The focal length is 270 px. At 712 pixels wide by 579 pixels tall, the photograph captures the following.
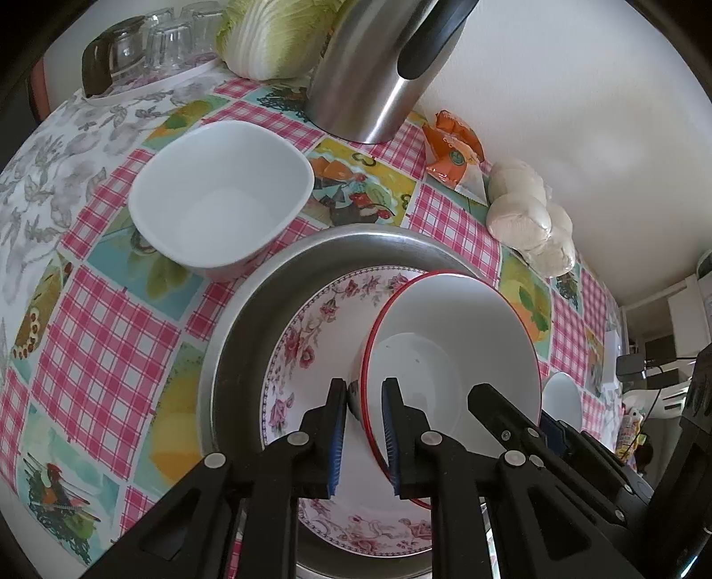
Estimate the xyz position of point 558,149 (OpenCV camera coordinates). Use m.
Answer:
(0.339, -0.278, 0.310)

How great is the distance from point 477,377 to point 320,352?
0.099 metres

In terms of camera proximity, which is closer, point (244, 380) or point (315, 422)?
point (315, 422)

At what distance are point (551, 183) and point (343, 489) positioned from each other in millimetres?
554

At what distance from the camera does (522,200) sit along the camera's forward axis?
0.247m

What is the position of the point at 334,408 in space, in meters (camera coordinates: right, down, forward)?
(-0.009, 0.034, 0.093)

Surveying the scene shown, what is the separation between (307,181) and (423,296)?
3.87 inches

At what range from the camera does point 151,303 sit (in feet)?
0.497

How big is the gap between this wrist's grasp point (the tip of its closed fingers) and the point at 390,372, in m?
0.036

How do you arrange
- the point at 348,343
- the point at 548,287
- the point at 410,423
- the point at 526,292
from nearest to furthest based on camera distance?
the point at 410,423, the point at 348,343, the point at 526,292, the point at 548,287

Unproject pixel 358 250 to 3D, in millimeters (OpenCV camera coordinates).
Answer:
(-1, -38, 163)

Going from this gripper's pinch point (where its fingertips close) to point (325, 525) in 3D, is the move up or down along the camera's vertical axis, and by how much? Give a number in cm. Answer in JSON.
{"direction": "down", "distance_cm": 7.1}

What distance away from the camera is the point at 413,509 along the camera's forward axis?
13.9 cm

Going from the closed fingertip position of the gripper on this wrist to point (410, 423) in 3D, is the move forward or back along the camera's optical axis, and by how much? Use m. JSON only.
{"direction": "back", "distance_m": 0.044}

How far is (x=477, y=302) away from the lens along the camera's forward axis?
0.143 m

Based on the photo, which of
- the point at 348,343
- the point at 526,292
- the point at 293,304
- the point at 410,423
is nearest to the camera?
the point at 410,423

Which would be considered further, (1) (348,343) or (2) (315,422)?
(1) (348,343)

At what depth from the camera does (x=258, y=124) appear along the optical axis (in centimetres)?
22.2

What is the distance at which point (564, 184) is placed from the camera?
36.0cm

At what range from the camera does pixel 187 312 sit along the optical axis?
0.528 ft

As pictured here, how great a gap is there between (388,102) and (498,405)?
28.4cm

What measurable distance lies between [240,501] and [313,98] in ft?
1.107

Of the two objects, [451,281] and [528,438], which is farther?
[451,281]

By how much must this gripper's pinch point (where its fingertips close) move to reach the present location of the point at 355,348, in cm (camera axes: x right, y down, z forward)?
(-0.3, -1.3, 3.6)

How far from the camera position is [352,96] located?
0.693ft

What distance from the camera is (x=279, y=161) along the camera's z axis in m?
0.160

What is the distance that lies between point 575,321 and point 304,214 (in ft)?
1.392
